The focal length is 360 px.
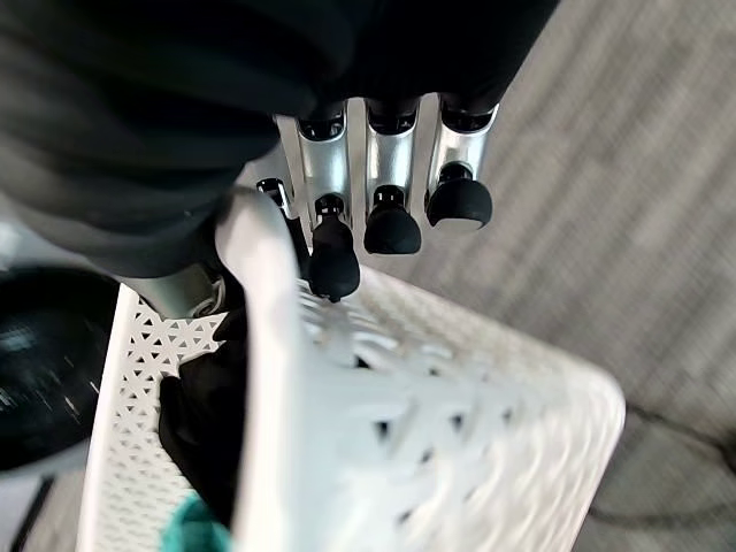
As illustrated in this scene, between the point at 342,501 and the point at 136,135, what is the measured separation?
0.119 metres

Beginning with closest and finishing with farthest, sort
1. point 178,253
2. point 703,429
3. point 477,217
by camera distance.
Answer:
1. point 178,253
2. point 477,217
3. point 703,429

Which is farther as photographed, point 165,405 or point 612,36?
point 612,36

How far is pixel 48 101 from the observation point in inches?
1.66

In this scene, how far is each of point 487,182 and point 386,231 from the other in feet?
2.311

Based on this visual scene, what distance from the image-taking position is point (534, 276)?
2.188 feet

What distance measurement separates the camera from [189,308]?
101 mm

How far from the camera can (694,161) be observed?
56.0 cm

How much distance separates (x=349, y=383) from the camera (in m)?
0.137

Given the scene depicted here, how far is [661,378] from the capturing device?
1.803ft

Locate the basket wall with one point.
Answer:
[437,427]

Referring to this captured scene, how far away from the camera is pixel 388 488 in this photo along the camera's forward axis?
138 millimetres

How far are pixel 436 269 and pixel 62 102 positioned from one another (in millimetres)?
767

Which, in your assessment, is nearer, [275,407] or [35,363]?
[275,407]

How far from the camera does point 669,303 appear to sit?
21.90 inches

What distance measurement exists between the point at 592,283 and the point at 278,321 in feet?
2.253

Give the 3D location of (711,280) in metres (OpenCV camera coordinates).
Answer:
(0.532, -0.021, 0.532)

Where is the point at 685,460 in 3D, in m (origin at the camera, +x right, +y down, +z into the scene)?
(0.484, 0.240, 0.519)
